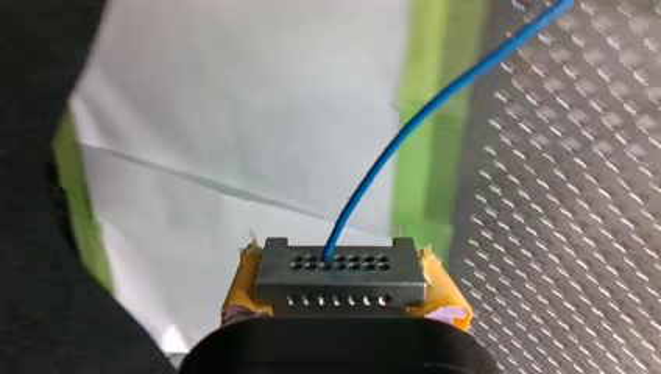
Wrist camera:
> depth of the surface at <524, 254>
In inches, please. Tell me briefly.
Relative to the camera, the surface at <524, 254> sits at a depth of 14.5 in.
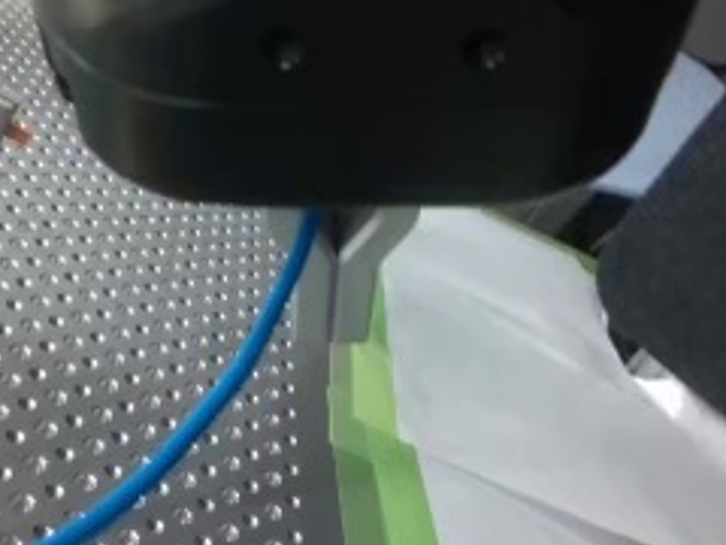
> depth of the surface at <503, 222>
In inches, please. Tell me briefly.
Relative to the camera, the surface at <503, 222> sits at a depth of 35.8 in.
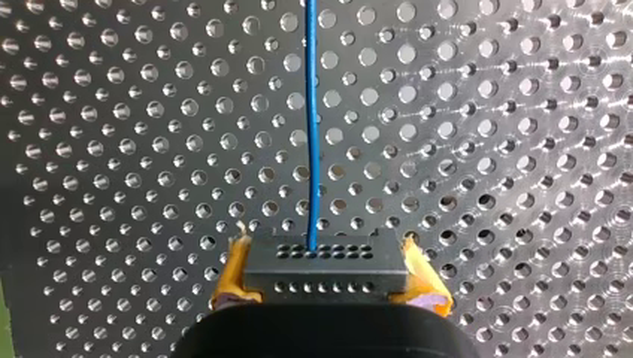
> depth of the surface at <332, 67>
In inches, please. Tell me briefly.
Relative to the camera, the surface at <332, 67> sits at a depth of 9.4 in.
